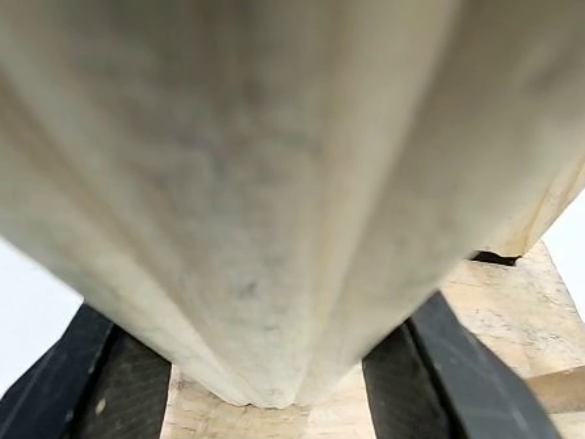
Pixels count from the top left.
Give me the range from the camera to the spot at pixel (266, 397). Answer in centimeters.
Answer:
Approximately 9.0 cm.
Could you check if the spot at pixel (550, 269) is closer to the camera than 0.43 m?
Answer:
Yes
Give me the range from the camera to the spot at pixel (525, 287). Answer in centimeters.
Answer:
Looks like 22.4 cm.
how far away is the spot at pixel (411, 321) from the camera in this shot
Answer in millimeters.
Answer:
67 mm or so.
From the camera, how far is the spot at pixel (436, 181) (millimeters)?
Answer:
48 mm from the camera.
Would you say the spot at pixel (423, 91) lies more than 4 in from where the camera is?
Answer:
No
